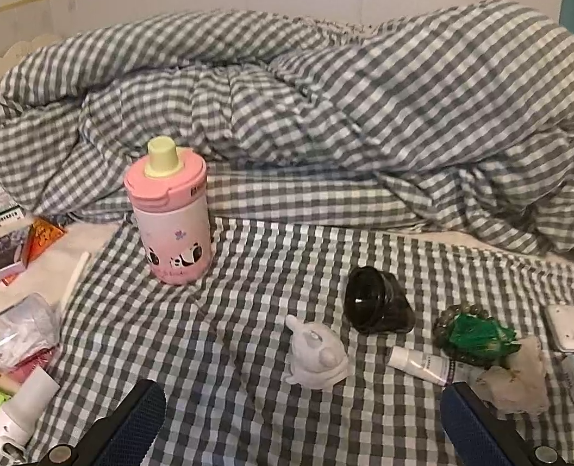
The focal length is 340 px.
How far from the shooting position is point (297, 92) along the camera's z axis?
1.214 feet

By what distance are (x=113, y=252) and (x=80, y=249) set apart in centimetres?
7.8

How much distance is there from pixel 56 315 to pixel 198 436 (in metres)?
0.236

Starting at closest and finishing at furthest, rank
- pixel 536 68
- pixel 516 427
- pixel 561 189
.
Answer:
pixel 516 427 < pixel 536 68 < pixel 561 189

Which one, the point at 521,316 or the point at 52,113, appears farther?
the point at 52,113

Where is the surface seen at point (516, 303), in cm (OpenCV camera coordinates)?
(26.6, 7.2, 31.8)

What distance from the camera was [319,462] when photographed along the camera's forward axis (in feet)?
0.683

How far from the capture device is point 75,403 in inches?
9.41

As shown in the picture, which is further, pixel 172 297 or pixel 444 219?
pixel 444 219

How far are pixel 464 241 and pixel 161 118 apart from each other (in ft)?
1.420

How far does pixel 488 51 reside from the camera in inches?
10.86

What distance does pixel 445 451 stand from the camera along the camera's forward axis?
203mm

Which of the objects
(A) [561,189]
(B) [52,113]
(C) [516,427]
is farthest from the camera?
(B) [52,113]

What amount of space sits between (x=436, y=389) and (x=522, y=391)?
81mm

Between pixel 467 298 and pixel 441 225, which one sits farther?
pixel 441 225

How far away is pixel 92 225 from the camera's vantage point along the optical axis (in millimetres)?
462

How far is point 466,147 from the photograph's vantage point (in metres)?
0.345

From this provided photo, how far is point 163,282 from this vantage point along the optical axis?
0.380 m

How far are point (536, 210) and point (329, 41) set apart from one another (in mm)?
410

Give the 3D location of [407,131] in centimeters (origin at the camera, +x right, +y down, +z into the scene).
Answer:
(13.3, -11.8, 35.1)

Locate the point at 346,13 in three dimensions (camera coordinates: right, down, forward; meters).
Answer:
(0.189, -0.772, 0.970)

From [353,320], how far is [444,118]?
247 mm

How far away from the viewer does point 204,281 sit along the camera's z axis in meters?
0.380
